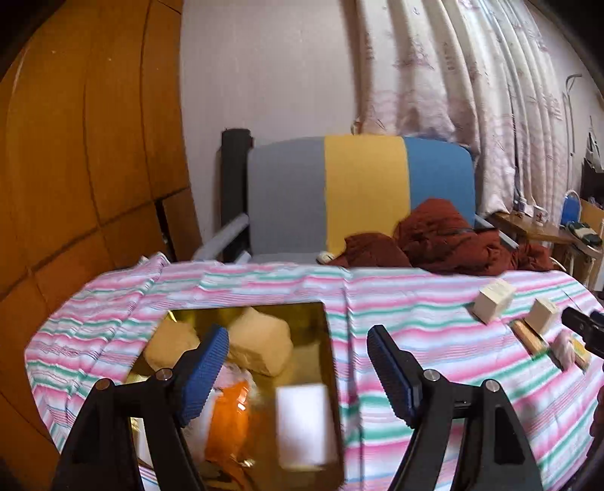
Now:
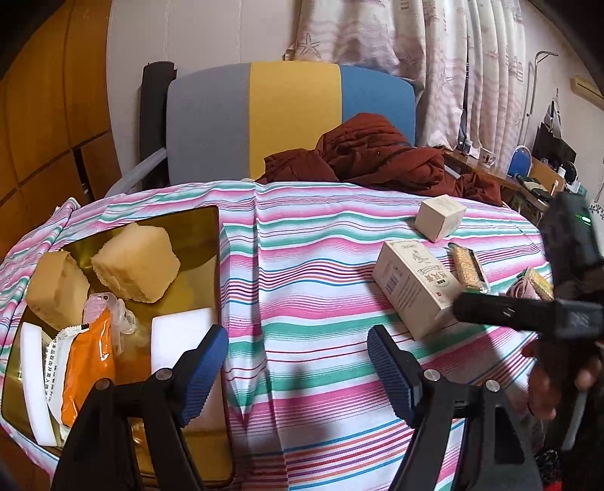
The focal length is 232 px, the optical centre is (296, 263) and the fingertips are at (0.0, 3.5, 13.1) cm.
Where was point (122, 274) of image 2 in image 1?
[254, 354]
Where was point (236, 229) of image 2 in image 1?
[332, 317]
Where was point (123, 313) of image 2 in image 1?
[251, 383]
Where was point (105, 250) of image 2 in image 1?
[235, 332]
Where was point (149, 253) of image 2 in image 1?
[273, 340]
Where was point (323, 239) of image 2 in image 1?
[402, 329]
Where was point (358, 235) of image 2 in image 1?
[429, 323]
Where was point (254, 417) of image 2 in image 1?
[349, 455]
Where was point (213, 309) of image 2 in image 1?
[326, 385]
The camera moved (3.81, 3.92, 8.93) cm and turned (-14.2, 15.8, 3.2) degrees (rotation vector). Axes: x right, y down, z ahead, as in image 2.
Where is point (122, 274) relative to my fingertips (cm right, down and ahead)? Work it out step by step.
Same point in image 1: (254, 354)
Lens distortion: too large to triangulate
Estimated depth ≈ 16.2 cm
Right of the camera ≈ -15.4 cm
Down from the camera ≈ 0.9 cm
From the fingertips = (right, down, depth) - fingertips = (-15.4, 0.9, 16.2) - (0.0, 3.5, 13.1) = (-15.4, -2.6, 3.1) cm
Between the fingers? no
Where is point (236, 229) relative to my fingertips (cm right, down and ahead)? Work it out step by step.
Same point in image 1: (332, 317)
Lens distortion: too large to triangulate
Estimated depth ≈ 30.9 cm
Right of the camera ≈ -8.4 cm
Down from the camera ≈ -4.6 cm
From the fingertips = (right, down, depth) - fingertips = (-8.4, -4.6, 30.9) - (0.0, 3.5, 13.1) = (-8.4, -8.1, 17.8) cm
Between the fingers? no
